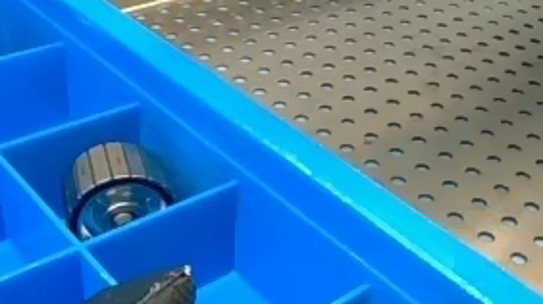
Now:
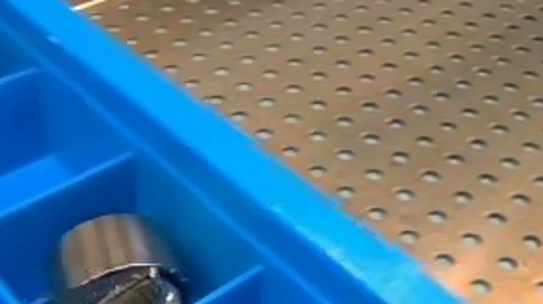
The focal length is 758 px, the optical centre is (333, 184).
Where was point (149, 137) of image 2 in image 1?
[152, 85]
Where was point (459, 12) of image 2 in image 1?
[436, 31]
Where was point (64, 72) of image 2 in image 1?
[86, 40]
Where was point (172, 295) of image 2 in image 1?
[159, 201]
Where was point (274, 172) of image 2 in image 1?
[249, 104]
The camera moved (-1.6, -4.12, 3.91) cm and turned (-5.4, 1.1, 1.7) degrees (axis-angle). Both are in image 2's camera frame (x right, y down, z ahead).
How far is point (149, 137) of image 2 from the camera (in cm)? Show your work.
In image 1: (152, 85)
Lens distortion: small
Corrected for the turn = (152, 85) rotated by (5.4, -1.1, -1.7) degrees = (129, 16)
Disparity in y = 16 - 137 = -121 px
Pixels from centre = 16 - 184 = -168 px
Depth = (focal length * move down - pixels from centre * move ahead) / disparity = (758 * (-4.12) - (-168) * 3.91) / (-121) = (-3122.96 - (-656.88)) / (-121) = -2466.08 / (-121) = 20.4 cm
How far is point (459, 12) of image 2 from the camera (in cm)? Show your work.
In image 1: (436, 31)
Lens distortion: small
Corrected for the turn = (436, 31) rotated by (5.4, -1.1, -1.7) degrees = (418, -47)
Disparity in y = -47 - 12 = -59 px
Pixels from centre = -47 - 184 = -231 px
Depth = (focal length * move down - pixels from centre * move ahead) / disparity = (758 * (-4.12) - (-231) * 3.91) / (-59) = (-3122.96 - (-903.21)) / (-59) = -2219.75 / (-59) = 37.6 cm
